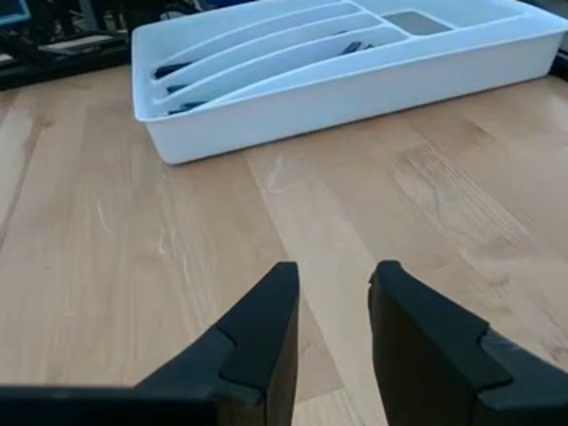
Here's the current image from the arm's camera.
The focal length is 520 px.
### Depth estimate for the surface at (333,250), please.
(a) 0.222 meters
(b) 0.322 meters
(b) 0.322 meters

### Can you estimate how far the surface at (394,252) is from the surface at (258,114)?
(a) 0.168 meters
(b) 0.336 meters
(a) 0.168 meters

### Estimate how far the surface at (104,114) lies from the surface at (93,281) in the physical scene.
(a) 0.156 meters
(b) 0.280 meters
(b) 0.280 meters

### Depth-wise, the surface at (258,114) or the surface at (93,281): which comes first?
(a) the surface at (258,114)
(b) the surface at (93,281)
(b) the surface at (93,281)

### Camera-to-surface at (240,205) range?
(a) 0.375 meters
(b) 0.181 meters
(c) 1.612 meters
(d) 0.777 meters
(a) 0.375 meters

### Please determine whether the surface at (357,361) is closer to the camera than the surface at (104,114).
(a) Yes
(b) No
(a) Yes

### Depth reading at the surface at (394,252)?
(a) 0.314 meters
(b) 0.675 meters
(a) 0.314 meters

